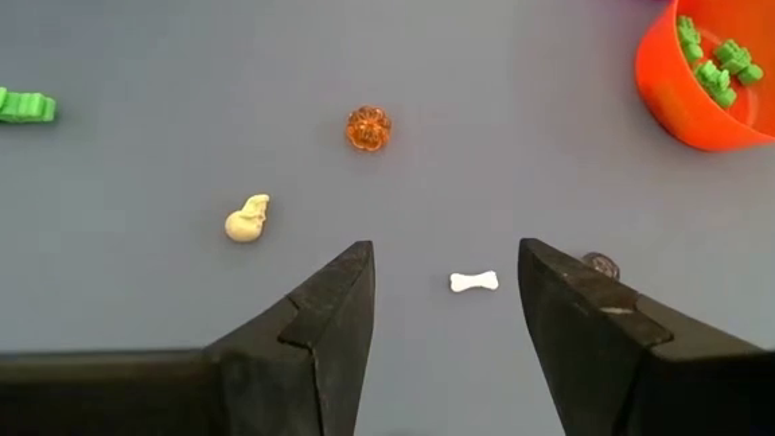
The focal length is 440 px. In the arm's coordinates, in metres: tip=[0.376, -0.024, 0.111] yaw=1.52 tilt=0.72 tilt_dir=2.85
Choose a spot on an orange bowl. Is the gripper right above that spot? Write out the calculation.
Orange bowl: pixel (742, 7)
Spot straight below the gripper: (377, 300)
Offset right in the image: about 0.236 m
Offset up in the image: about 0.193 m
Image right, in the arm's axes = (cos(yaw), sin(yaw)) = (cos(1.52), sin(1.52)) = (0.051, 0.999)
Image up, in the arm's axes = (-sin(yaw), cos(yaw)) = (-0.999, 0.051)
Move = offset right * image right + offset up * image up = 0.236 * (0.051, 0.999) + 0.193 * (-0.999, 0.051) = (-0.181, 0.246) m
Goal = tip + move = (0.376, -0.024) + (-0.181, 0.246) = (0.195, 0.222) m
Distance to move = sqrt((-0.181)^2 + 0.246^2) = 0.305 m
Lined up (within 0.02 m)? 0.305 >= 0.02, so no
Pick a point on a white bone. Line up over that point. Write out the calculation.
White bone: pixel (463, 281)
Spot straight below the gripper: (377, 300)
Offset right in the image: about 0.043 m
Offset up in the image: about 0.010 m
Image right, in the arm's axes = (cos(yaw), sin(yaw)) = (cos(1.52), sin(1.52)) = (0.051, 0.999)
Image up, in the arm's axes = (-sin(yaw), cos(yaw)) = (-0.999, 0.051)
Move = offset right * image right + offset up * image up = 0.043 * (0.051, 0.999) + 0.010 * (-0.999, 0.051) = (-0.008, 0.043) m
Goal = tip + move = (0.376, -0.024) + (-0.008, 0.043) = (0.368, 0.019) m
Distance to move = sqrt((-0.008)^2 + 0.043^2) = 0.044 m
Lined up before the move (within 0.02 m)? 0.044 >= 0.02, so no
